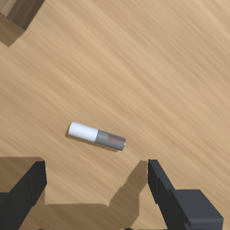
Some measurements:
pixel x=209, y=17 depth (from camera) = 11 centimeters
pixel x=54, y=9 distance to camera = 10 centimeters
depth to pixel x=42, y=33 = 11 centimeters
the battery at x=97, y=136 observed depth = 11 centimeters
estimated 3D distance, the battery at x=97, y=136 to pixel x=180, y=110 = 7 centimeters
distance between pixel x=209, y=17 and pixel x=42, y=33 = 12 centimeters
